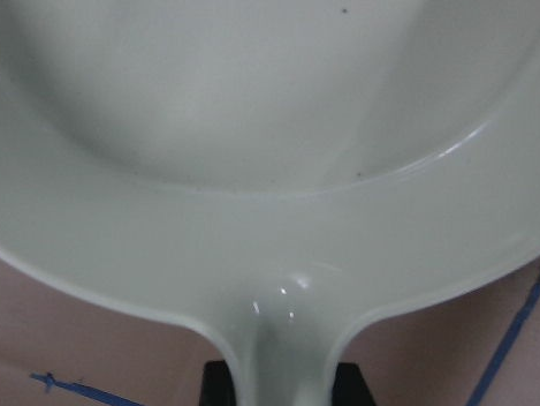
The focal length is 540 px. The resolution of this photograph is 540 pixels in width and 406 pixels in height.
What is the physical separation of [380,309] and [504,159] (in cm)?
6.1

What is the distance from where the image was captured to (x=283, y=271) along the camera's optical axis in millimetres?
157

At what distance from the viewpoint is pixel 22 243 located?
0.14 meters

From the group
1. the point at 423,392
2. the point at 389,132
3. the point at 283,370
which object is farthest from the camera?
the point at 423,392

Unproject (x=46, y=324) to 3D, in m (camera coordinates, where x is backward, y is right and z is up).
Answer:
(-0.414, -0.176, -0.096)

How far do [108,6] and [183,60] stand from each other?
0.03 meters

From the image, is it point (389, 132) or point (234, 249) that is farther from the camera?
point (389, 132)

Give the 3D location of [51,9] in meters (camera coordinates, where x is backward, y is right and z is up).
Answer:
(-0.168, -0.070, 0.062)

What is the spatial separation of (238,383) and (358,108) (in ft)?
0.33

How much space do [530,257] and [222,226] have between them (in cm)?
8.7

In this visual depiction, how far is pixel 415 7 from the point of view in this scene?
17.3 centimetres

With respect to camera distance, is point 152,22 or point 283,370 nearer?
point 283,370

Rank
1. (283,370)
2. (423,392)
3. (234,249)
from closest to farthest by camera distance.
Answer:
(283,370)
(234,249)
(423,392)

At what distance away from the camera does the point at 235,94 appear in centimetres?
18.1

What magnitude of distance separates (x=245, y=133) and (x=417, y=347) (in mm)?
316

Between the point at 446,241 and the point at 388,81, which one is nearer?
the point at 446,241

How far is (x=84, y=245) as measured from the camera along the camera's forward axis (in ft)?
0.49

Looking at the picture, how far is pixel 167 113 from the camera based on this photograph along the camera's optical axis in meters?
0.18

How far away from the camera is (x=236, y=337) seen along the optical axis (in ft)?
0.46

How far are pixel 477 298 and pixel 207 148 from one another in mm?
321

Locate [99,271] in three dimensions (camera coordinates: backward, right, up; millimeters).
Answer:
(-142, -46, -18)

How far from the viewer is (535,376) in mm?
451

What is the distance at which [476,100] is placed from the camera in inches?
6.97
